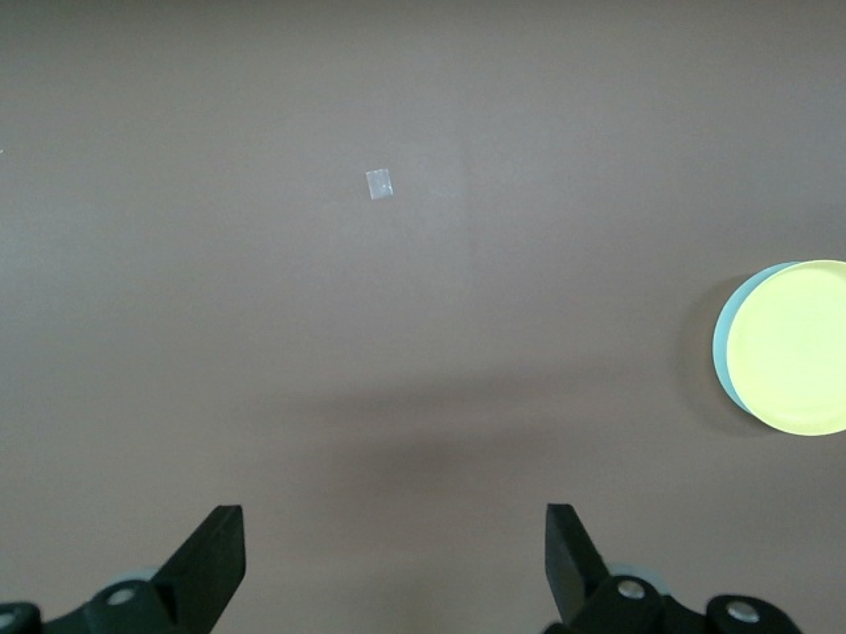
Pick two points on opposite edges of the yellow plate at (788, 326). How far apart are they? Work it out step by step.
Real size: about 17.6 cm
Opposite edges: (786, 268), (786, 431)
Size in the image = 431 - 268 = 163 px
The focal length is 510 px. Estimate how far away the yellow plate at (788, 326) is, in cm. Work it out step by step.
Distance = focal length * real size / size in the image = 510 * 17.6 / 163 = 55.1 cm
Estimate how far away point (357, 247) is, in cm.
56.0
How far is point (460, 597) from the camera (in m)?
0.610
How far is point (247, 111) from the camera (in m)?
0.544
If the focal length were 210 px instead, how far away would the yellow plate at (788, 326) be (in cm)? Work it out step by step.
Distance = focal length * real size / size in the image = 210 * 17.6 / 163 = 22.7 cm
